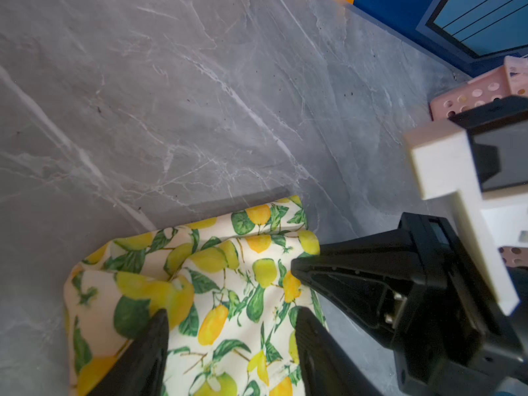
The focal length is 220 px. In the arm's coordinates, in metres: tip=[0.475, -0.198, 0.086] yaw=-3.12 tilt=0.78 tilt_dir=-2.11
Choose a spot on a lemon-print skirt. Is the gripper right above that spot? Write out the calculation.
Lemon-print skirt: at (210, 270)
Going straight down, the gripper lands at: (204, 297)
Error right in the picture ≈ 0.005 m
Error up in the picture ≈ 0.014 m
Picture right, in the arm's axes = (cos(yaw), sin(yaw)) = (cos(-3.12), sin(-3.12)) = (-1.000, -0.022)
Picture up, in the arm's axes = (-sin(yaw), cos(yaw)) = (0.022, -1.000)
Move = error right · picture right + error up · picture up = 0.005 · (-1.000, -0.022) + 0.014 · (0.022, -1.000) = (-0.005, -0.014) m
Goal = tip + move = (0.475, -0.198) + (-0.005, -0.014) = (0.470, -0.212) m
Length of the move = √((-0.005)² + (-0.014)²) = 0.015 m
Lined up (within 0.02 m)? 0.015 < 0.02, so yes
